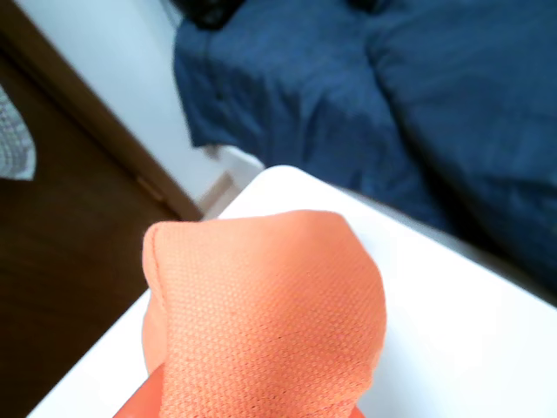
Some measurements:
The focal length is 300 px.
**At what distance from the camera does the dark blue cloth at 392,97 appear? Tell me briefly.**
Roughly 15.1 inches.

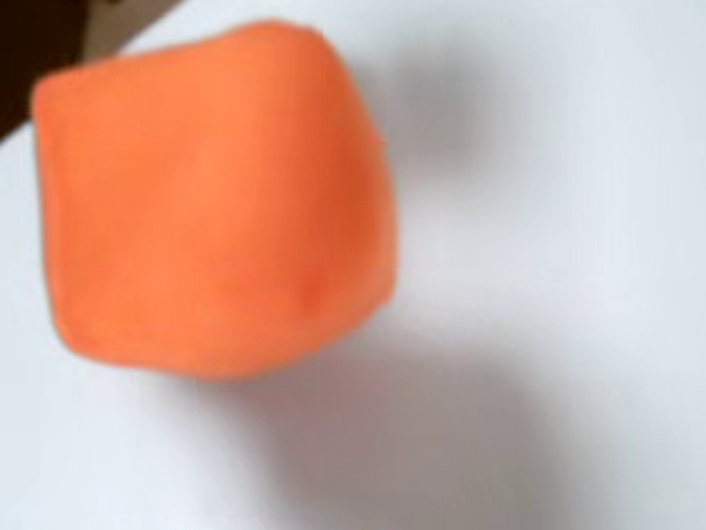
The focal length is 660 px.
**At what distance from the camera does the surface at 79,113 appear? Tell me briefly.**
Roughly 5.1 inches.

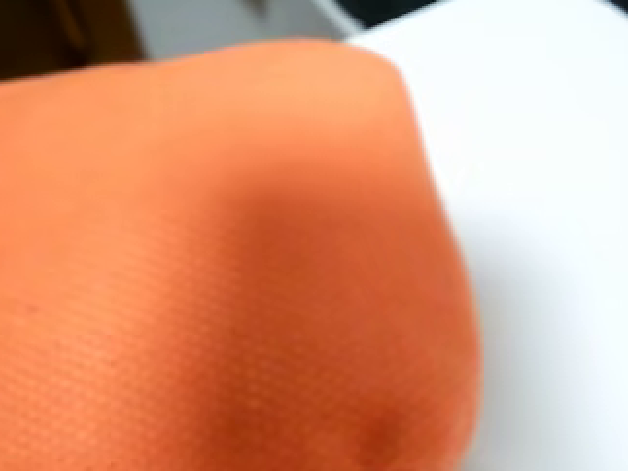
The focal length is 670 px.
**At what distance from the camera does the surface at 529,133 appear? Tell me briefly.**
Roughly 6.1 inches.

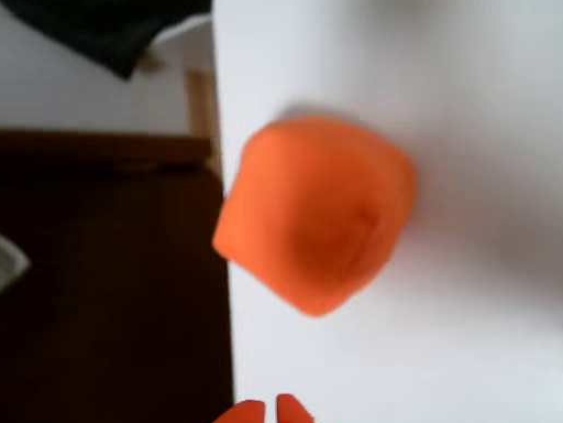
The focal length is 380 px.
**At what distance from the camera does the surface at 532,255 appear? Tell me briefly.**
Roughly 6.6 inches.

